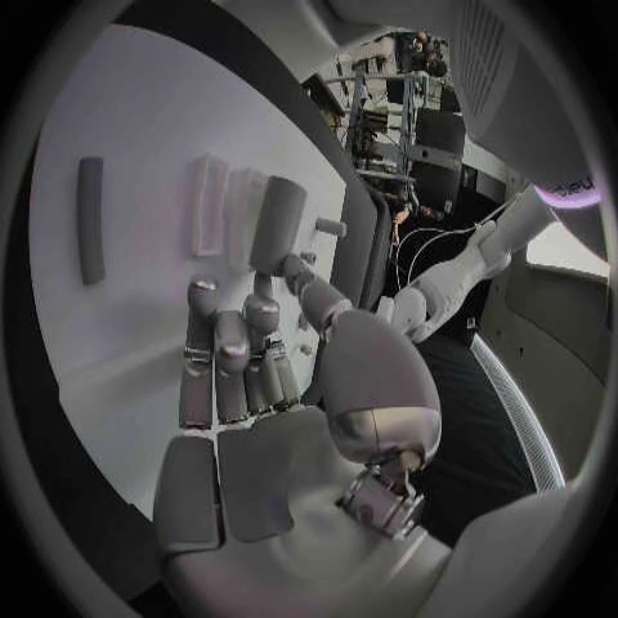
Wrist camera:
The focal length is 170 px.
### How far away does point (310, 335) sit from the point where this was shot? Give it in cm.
It's about 32cm away.

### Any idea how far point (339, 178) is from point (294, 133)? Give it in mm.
The distance is about 138mm.

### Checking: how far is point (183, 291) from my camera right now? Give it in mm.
Depth: 108mm.

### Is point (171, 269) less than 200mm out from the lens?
Yes.

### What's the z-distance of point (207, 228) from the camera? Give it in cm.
It's 11cm away.

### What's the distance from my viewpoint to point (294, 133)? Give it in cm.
Its depth is about 15cm.

